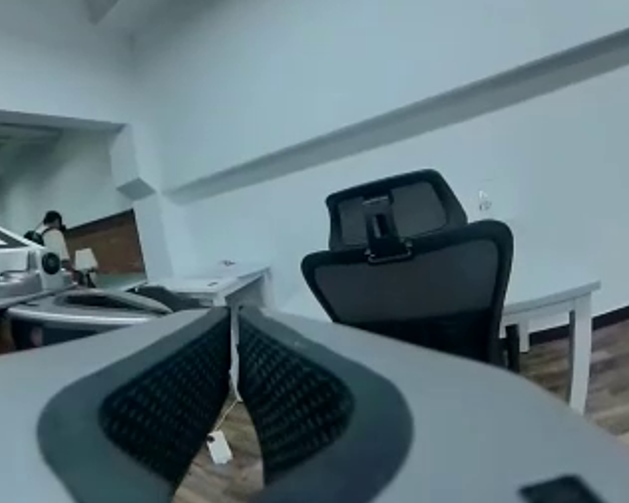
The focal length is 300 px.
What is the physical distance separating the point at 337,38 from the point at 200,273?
1.74 metres

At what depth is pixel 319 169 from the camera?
1.66 meters

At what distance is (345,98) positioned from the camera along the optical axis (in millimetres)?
1422

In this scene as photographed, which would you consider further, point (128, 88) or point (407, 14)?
point (128, 88)

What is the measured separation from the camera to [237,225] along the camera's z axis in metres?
1.99

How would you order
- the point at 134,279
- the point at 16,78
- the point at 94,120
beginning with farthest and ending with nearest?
the point at 134,279, the point at 94,120, the point at 16,78

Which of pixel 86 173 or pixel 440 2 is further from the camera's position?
pixel 86 173

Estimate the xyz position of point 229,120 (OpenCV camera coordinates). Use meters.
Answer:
(-0.514, -0.811, 1.701)

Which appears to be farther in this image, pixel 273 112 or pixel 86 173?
pixel 86 173

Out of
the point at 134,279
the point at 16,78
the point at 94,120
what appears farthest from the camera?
the point at 134,279

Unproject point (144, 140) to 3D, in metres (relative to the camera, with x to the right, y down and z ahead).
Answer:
(-1.327, -0.829, 1.987)

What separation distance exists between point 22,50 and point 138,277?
2.06 meters

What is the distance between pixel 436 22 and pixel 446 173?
2.391ft

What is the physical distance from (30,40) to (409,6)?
2.45m

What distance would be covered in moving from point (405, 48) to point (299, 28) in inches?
23.78

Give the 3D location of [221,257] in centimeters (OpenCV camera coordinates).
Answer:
(-64.8, 6.1, 211.5)

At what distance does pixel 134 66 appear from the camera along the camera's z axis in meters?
1.87

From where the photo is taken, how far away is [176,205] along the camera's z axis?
7.109ft

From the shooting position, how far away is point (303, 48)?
140.8cm

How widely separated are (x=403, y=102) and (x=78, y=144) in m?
3.10

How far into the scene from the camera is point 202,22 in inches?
61.45

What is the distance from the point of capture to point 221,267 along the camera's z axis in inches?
81.55

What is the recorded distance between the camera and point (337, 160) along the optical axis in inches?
63.18
